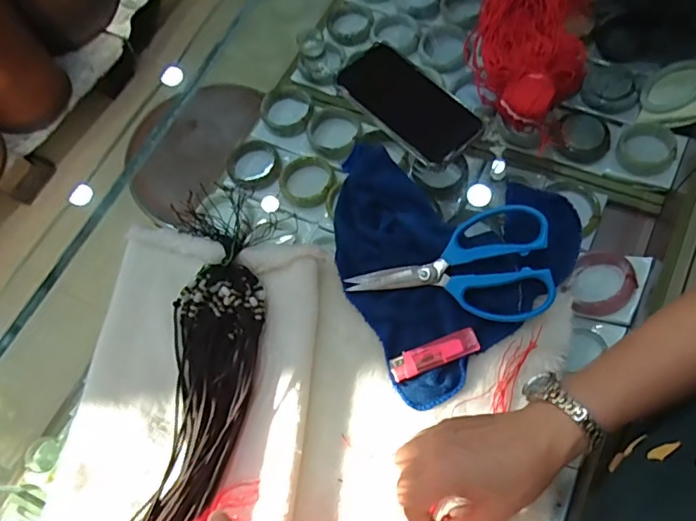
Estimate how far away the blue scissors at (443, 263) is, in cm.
46.9
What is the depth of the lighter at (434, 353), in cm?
45.4
